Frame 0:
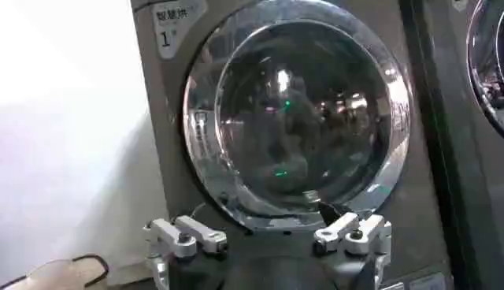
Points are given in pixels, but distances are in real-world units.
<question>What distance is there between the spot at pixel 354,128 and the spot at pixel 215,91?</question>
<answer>~15.4 inches.</answer>
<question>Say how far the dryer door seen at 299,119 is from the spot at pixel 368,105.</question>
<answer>~7.6 inches.</answer>
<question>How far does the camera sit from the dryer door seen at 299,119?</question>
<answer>~27.6 inches.</answer>
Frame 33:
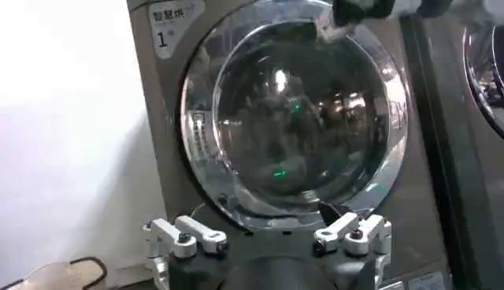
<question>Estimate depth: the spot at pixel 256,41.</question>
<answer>~26.0 inches.</answer>
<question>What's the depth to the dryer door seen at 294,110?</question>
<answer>~28.0 inches.</answer>
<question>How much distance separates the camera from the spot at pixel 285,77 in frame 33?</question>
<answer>~28.1 inches.</answer>
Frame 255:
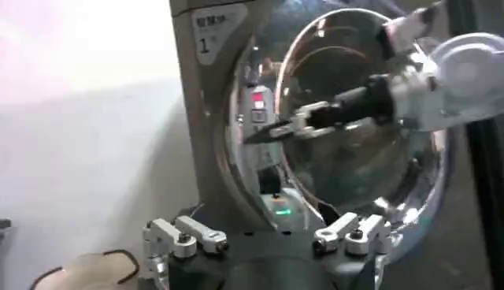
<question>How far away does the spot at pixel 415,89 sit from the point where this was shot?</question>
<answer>~12.1 inches.</answer>
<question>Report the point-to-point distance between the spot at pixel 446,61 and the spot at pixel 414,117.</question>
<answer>~2.8 inches.</answer>
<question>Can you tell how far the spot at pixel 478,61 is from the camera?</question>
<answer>~11.6 inches.</answer>
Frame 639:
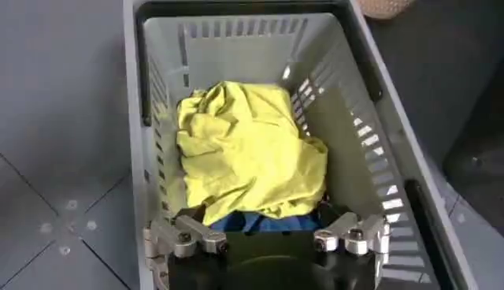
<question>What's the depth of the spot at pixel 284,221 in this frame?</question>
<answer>~15.9 inches.</answer>
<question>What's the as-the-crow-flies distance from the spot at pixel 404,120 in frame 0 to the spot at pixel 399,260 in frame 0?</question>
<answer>~14.6 inches.</answer>
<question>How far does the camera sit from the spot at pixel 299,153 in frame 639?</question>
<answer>~17.1 inches.</answer>
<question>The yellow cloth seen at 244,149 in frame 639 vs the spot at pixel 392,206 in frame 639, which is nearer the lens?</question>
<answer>The spot at pixel 392,206 in frame 639.</answer>
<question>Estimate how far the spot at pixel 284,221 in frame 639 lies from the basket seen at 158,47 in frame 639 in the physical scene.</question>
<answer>~12.4 inches.</answer>
